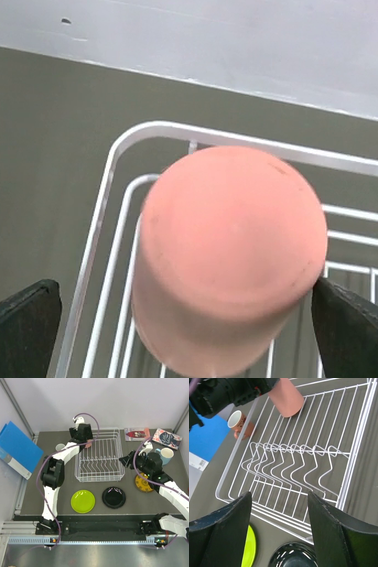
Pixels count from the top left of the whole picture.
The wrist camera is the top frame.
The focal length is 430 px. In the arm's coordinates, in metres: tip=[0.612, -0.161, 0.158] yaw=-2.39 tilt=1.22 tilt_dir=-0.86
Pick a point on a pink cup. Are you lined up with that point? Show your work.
Pink cup: pixel (225, 261)
Going straight down, the gripper lands at: (183, 289)
Gap right in the image ≈ 0.009 m
Gap up in the image ≈ 0.001 m
Image right, in the arm's axes = (cos(yaw), sin(yaw)) = (cos(-2.39), sin(-2.39)) = (-0.731, -0.683)
Image up, in the arm's axes = (-sin(yaw), cos(yaw)) = (0.683, -0.731)
Move = gap right × image right + gap up × image up = 0.009 × (-0.731, -0.683) + 0.001 × (0.683, -0.731) = (-0.006, -0.007) m
Target = tip + move = (0.612, -0.161) + (-0.006, -0.007) = (0.606, -0.168) m
Length of the move = √((-0.006)² + (-0.007)²) = 0.009 m
Lined up (within 0.02 m)? 0.009 < 0.02, so yes
